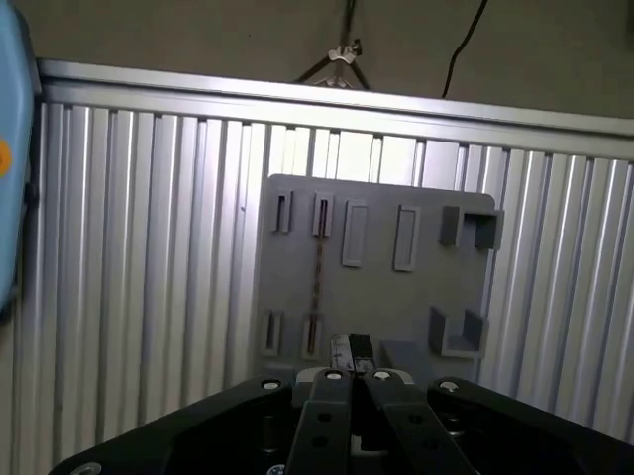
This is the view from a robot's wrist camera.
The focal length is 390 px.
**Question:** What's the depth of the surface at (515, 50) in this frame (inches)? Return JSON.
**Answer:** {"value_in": 41.2}

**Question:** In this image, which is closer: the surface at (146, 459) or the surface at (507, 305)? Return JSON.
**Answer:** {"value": "surface at (146, 459)"}

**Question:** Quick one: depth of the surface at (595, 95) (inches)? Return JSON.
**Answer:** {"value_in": 41.8}

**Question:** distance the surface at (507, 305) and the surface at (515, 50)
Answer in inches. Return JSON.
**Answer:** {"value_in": 37.6}

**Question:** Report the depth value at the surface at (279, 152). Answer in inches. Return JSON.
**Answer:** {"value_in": 13.8}

